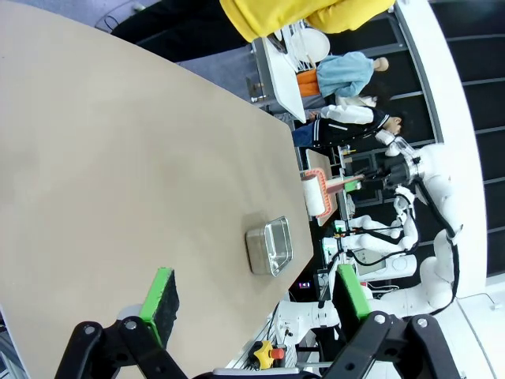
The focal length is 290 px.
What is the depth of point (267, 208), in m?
0.827
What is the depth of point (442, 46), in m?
3.338
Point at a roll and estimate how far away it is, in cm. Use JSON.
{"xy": [312, 193], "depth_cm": 72.5}
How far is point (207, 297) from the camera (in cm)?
48.0
